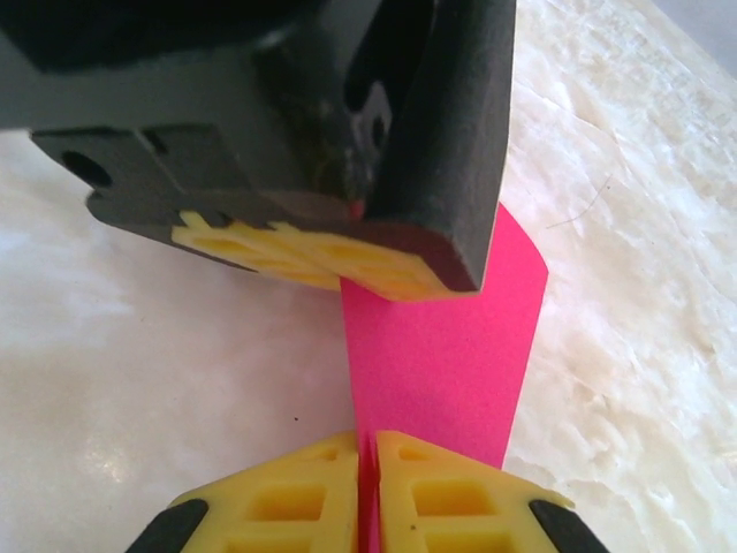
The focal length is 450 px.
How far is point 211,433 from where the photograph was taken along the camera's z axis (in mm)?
112

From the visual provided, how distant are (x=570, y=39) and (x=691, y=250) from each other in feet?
0.538

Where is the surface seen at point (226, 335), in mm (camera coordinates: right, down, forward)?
(-39, 15, 124)

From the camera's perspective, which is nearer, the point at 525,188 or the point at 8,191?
the point at 8,191

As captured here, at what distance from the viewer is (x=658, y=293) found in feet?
0.732

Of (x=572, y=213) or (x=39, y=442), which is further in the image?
(x=572, y=213)

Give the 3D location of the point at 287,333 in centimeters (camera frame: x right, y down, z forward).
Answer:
(-2.4, 1.5, 13.2)

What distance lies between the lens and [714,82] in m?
0.408

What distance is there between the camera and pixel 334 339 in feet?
0.451

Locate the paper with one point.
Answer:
(443, 363)

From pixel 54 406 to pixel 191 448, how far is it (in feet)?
0.104

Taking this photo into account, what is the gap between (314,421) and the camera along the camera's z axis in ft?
0.409

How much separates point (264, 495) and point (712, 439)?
0.686 ft

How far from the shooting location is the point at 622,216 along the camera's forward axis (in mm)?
239

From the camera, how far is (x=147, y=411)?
109 mm

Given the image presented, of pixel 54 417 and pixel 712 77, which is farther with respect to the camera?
pixel 712 77

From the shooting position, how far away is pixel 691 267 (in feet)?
0.813

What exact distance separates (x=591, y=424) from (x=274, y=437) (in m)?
0.119
